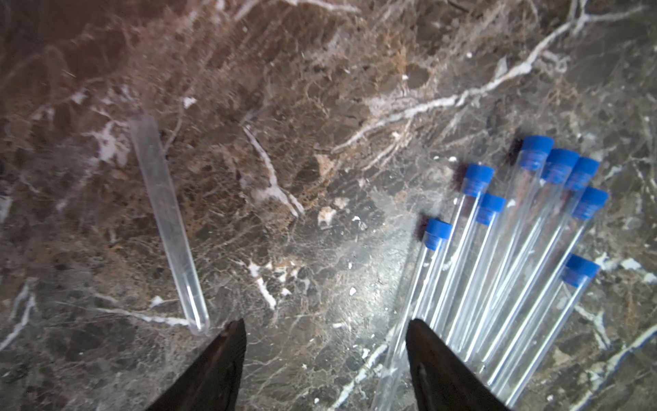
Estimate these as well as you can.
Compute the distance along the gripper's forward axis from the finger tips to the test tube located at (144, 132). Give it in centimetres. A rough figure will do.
10 centimetres
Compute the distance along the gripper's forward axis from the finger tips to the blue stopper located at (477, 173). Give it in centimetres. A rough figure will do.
9 centimetres
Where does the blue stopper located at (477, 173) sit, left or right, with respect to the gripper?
Right
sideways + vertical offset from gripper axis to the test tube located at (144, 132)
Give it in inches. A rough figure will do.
Left: 5 inches; up: 2 inches
